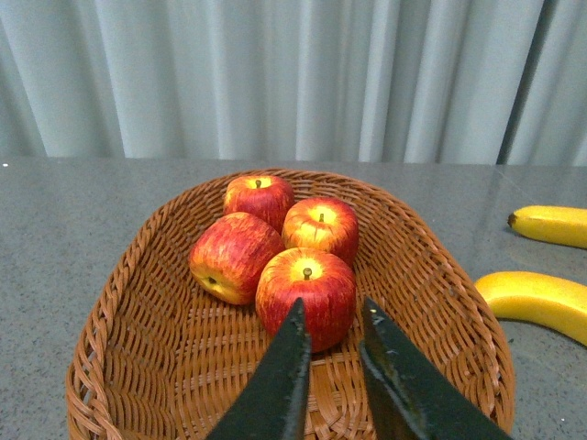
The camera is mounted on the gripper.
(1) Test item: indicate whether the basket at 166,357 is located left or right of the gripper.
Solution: That's left.
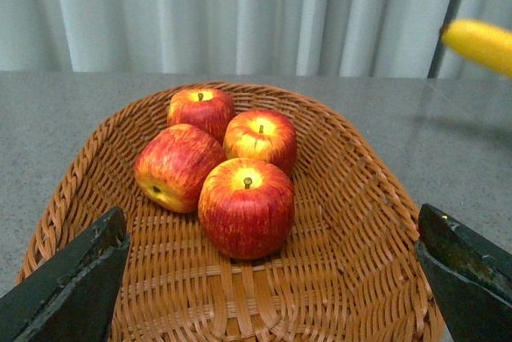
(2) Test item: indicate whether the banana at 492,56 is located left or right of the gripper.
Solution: That's right.
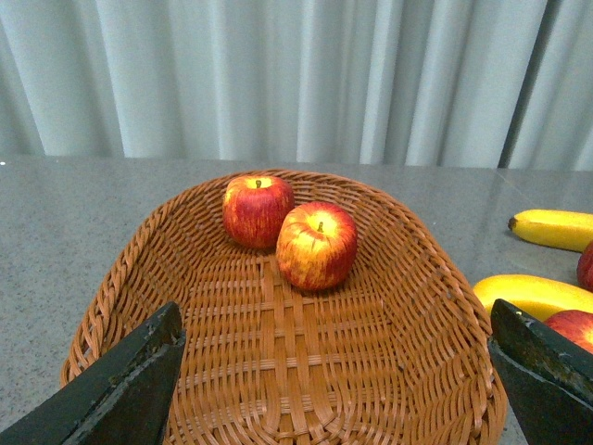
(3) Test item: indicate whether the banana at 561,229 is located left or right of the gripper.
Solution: That's right.
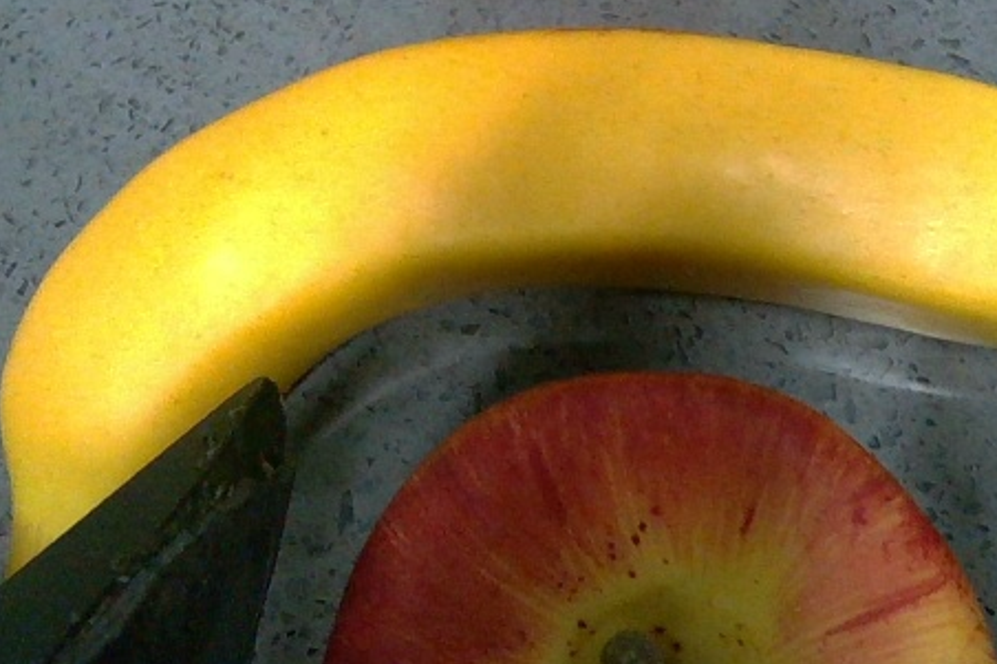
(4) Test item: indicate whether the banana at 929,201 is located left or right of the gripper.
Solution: That's right.
